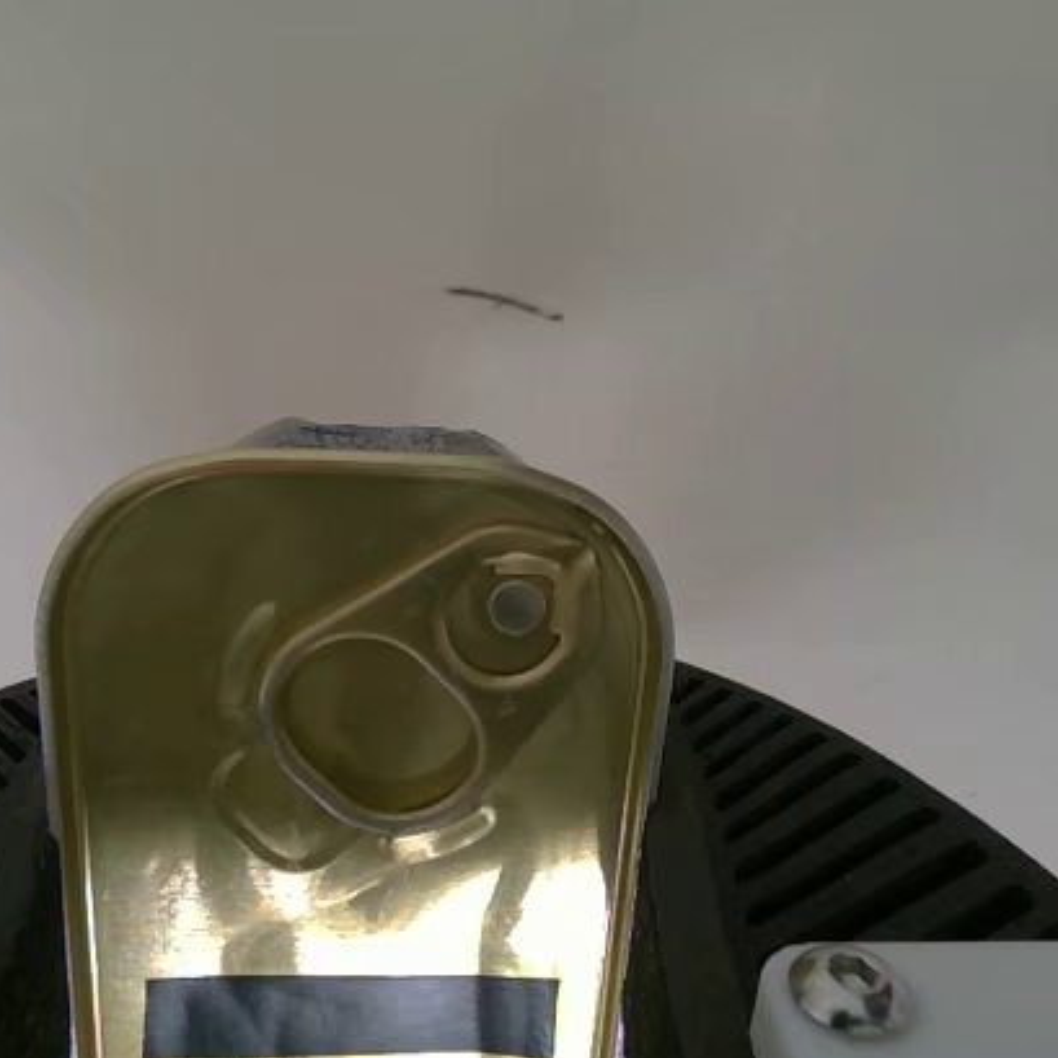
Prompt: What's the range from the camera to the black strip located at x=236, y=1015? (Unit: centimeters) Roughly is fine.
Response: Estimated at 9cm.

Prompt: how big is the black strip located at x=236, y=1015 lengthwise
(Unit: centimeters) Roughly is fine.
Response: It measures roughly 4cm.

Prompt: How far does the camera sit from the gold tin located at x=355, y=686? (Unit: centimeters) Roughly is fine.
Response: 9cm, roughly.

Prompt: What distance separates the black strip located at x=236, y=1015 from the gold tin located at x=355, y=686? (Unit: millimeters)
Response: About 33mm apart.

